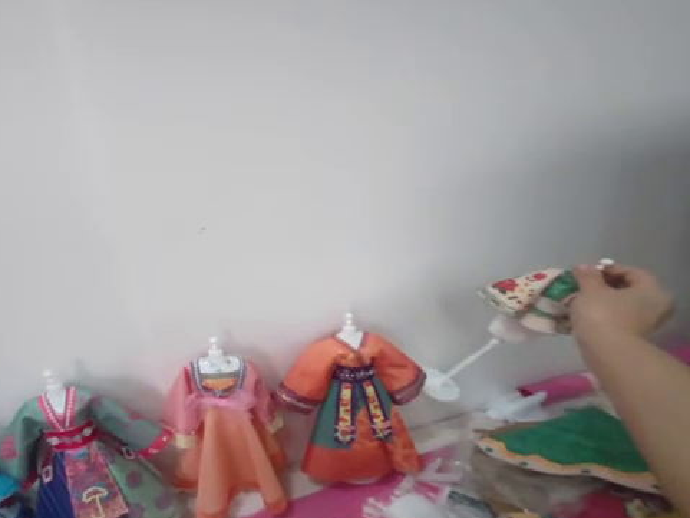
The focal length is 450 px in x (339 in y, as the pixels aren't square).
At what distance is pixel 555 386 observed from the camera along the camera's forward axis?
0.751 metres

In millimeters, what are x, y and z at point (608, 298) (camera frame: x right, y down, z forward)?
(212, 48, 451)

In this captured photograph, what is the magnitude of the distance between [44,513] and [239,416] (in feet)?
0.768

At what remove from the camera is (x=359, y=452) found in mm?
511

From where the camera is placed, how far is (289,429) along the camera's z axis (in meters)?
0.541

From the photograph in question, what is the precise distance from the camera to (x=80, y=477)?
35.3cm

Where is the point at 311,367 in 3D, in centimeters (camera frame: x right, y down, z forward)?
(-3.8, 15.6, 48.0)

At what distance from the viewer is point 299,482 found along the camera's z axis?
530 millimetres

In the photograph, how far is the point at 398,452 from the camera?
529 millimetres

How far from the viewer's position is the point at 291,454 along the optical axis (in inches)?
21.36

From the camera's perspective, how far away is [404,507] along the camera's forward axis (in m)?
0.462

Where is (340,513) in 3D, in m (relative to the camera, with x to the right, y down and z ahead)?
(-0.006, 0.365, 0.475)

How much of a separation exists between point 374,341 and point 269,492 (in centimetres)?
24.4

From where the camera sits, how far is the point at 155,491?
1.310 feet
